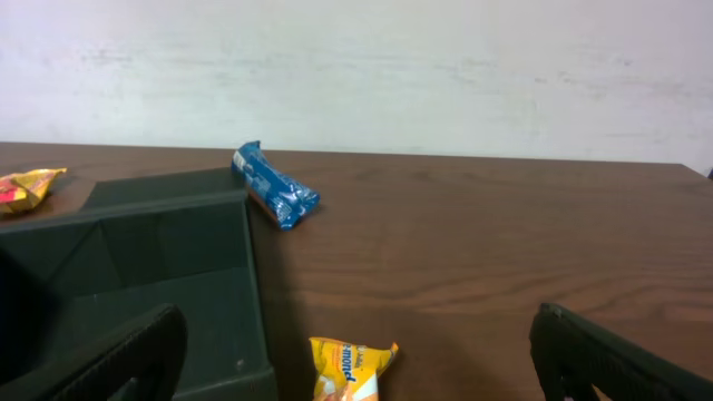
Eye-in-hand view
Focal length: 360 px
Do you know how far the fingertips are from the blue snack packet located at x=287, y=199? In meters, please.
Close to 0.338 m.
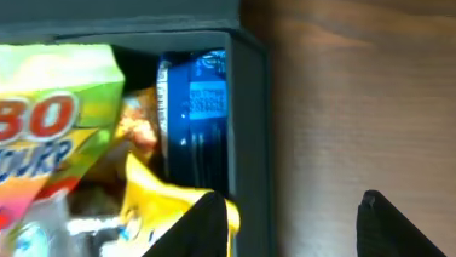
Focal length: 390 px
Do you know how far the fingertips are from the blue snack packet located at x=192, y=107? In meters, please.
Close to 0.100 m.
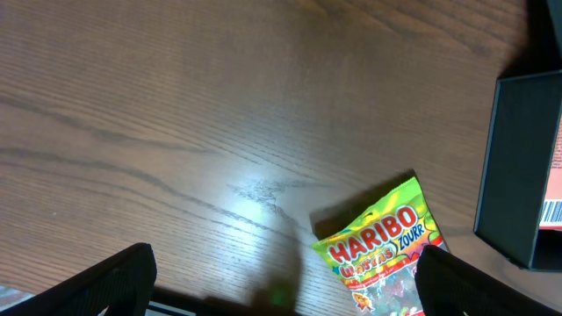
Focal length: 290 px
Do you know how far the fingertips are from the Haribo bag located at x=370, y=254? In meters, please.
Close to 0.261 m.
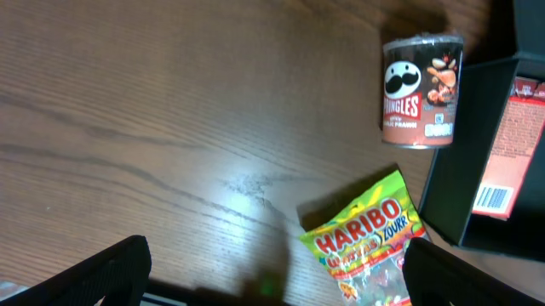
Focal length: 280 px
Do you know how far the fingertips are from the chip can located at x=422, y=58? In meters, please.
Close to 0.236 m.
